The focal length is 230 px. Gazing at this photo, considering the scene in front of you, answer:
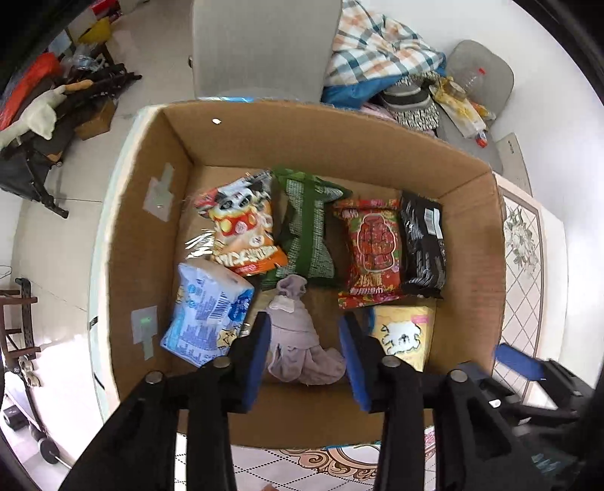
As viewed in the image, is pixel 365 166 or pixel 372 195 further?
pixel 372 195

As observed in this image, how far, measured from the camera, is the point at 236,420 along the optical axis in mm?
140

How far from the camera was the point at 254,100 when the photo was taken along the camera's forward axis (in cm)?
14.6

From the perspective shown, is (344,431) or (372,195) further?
(372,195)

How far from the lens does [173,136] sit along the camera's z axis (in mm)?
170

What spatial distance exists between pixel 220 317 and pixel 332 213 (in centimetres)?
15.3

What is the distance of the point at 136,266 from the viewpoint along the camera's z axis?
15.2cm

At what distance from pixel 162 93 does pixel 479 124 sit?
5.553ft

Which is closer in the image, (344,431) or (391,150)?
(344,431)

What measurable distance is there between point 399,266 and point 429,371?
15.5 cm

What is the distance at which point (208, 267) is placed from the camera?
178 millimetres

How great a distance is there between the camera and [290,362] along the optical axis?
0.634 feet

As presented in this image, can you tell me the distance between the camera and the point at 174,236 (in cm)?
21.6

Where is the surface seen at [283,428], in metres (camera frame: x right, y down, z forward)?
(-0.015, 0.128, 0.138)

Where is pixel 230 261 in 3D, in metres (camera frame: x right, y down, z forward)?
(-0.065, 0.004, 0.201)

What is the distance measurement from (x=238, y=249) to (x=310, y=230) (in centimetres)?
6.6

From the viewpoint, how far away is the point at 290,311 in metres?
0.197

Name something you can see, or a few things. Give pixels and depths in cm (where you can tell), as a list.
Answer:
- grey chair [264, 45]
- cardboard box [151, 212]: 16.6 cm
- blue tissue pack [206, 310]: 17.4 cm
- yellow tissue pack [404, 336]: 19.8 cm
- mauve cloth [298, 344]: 19.3 cm
